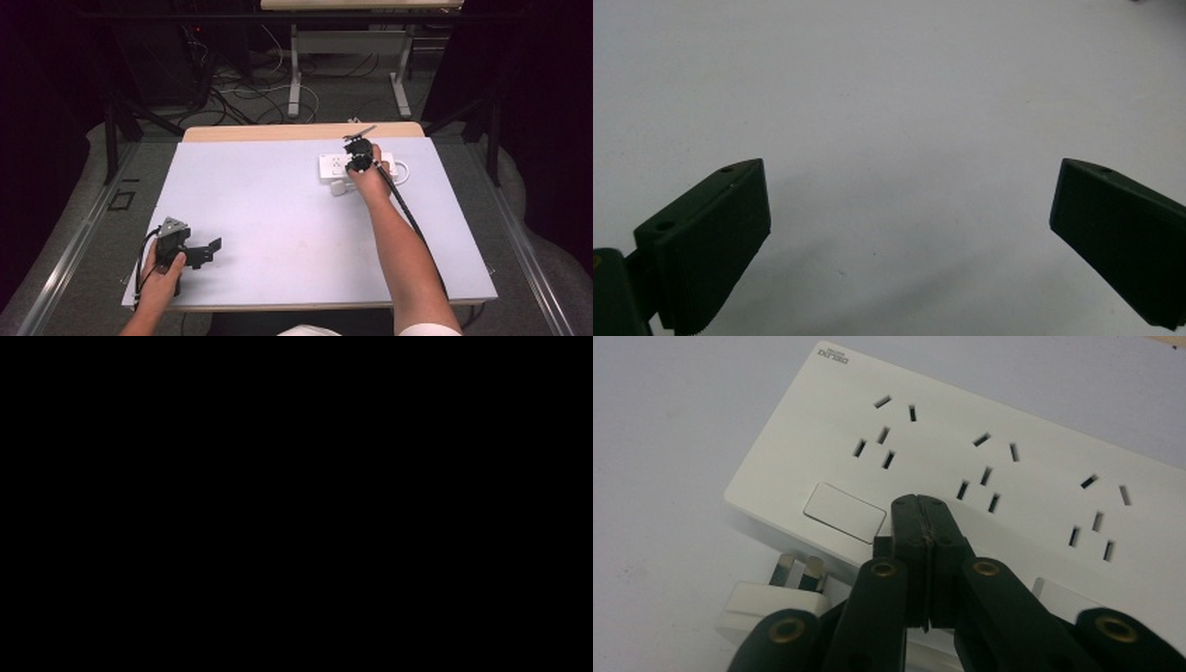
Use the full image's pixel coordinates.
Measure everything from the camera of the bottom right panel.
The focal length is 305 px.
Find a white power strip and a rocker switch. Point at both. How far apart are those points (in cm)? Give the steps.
White power strip: at (984, 447), depth ≈ 12.2 cm
Rocker switch: at (844, 511), depth ≈ 11.6 cm
Difference across the image ≈ 6.1 cm
Depth difference = 12.2 − 11.6 = 0.6 cm
Distance = √(difference across the image² + depth difference²) = √(6.1² + 0.6²) = 6.1 cm
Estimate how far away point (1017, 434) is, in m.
0.123
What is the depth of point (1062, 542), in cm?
11.0
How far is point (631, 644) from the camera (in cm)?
12.7
